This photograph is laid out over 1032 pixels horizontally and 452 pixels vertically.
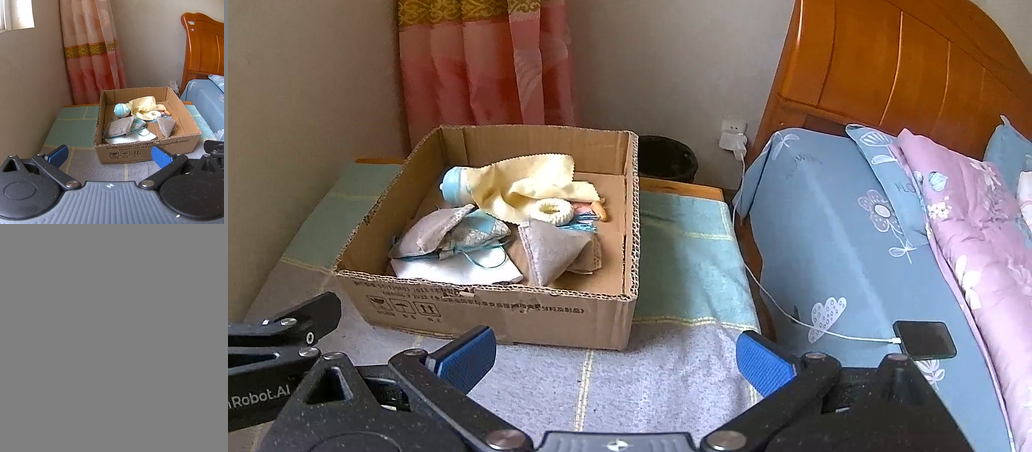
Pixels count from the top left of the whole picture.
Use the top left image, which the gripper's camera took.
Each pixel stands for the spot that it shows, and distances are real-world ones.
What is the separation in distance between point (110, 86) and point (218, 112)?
70.8cm

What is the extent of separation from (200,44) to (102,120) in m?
1.07

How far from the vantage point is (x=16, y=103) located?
0.28 metres

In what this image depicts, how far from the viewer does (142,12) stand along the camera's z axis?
80.5 cm

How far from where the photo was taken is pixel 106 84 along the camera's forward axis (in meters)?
0.76

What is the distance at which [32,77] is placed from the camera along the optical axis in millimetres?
353

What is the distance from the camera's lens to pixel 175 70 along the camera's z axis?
1.09m

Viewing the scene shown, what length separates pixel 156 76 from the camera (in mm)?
1139

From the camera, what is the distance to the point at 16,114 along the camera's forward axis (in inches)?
10.72

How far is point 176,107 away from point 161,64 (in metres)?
0.84

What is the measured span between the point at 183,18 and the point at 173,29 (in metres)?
0.15

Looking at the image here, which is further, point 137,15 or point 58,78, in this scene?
point 137,15

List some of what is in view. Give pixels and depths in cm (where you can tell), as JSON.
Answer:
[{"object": "checked cloth", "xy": [70, 131], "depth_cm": 40.2}, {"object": "pink curtain", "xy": [92, 57], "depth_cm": 64.6}, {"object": "pale blue bottle-like toy", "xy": [120, 110], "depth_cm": 38.7}, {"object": "white ring scrunchie", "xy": [153, 114]}, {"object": "yellow cloth", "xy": [144, 106], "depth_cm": 41.1}, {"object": "open cardboard box", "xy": [146, 151], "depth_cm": 27.0}]

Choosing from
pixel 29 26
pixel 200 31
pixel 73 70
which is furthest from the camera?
pixel 200 31

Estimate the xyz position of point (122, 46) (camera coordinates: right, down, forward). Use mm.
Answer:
(88, -545, 979)

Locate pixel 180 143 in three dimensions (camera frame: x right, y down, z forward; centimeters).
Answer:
(15.9, 7.1, 25.9)

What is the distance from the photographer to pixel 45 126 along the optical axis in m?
0.42

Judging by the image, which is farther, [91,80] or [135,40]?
[135,40]
